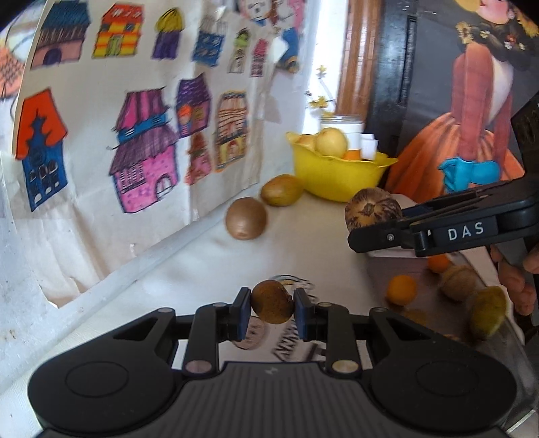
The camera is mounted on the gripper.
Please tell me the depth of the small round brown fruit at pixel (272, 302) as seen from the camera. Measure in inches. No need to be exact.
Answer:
5 inches
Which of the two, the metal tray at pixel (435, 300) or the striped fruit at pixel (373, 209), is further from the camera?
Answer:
The metal tray
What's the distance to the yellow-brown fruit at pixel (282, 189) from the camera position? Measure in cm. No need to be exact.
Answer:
40 centimetres
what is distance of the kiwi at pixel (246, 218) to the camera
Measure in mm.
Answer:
309 millimetres
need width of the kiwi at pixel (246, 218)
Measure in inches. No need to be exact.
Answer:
2 inches
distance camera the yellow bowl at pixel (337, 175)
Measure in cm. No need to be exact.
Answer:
41 centimetres
